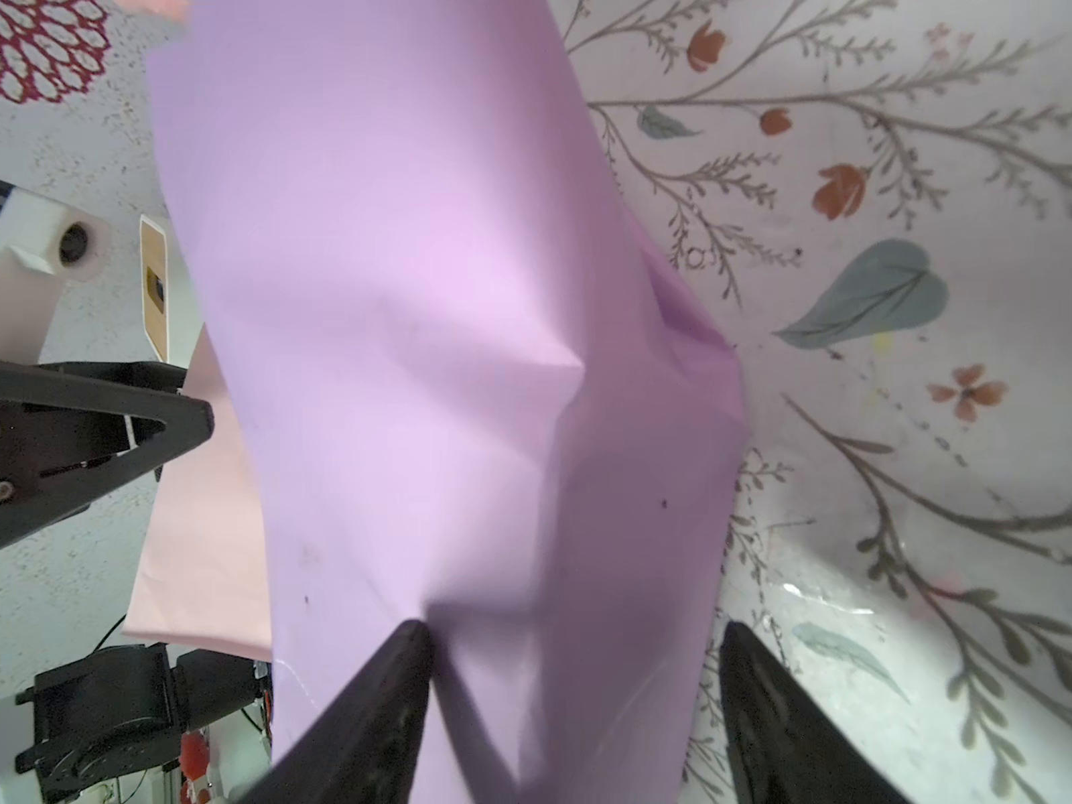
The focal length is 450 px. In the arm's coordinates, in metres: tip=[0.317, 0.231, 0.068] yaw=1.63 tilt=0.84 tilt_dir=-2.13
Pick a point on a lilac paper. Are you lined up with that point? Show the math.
Lilac paper: at (346, 171)
Going straight down, the gripper lands at: (572, 647)
Error right in the image ≈ -0.012 m
Error up in the image ≈ 0.084 m
Image right, in the arm's axes = (cos(yaw), sin(yaw)) = (cos(1.63), sin(1.63)) = (-0.059, 0.998)
Image up, in the arm's axes = (-sin(yaw), cos(yaw)) = (-0.998, -0.059)
Move = error right · image right + error up · image up = -0.012 · (-0.059, 0.998) + 0.084 · (-0.998, -0.059) = (-0.083, -0.017) m
Goal = tip + move = (0.317, 0.231) + (-0.083, -0.017) = (0.234, 0.214) m
Length of the move = √((-0.083)² + (-0.017)²) = 0.085 m
Lined up (within 0.02 m)? 0.085 ≥ 0.02, so no
